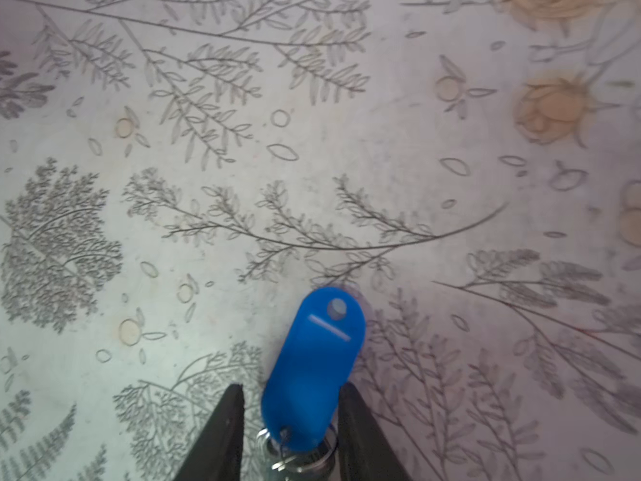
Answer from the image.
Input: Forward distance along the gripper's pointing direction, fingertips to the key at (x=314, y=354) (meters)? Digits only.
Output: 0.011
